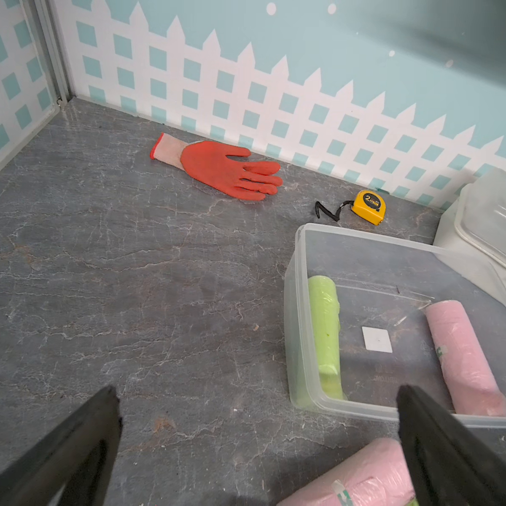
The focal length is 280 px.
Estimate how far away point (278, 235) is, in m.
0.457
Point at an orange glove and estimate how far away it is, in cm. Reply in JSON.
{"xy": [244, 180], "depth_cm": 49.4}
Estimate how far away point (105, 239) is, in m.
0.377
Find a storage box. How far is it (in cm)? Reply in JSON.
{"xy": [390, 275], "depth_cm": 43.7}
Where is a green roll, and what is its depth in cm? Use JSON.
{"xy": [323, 294], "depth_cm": 35.2}
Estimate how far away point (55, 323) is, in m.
0.307
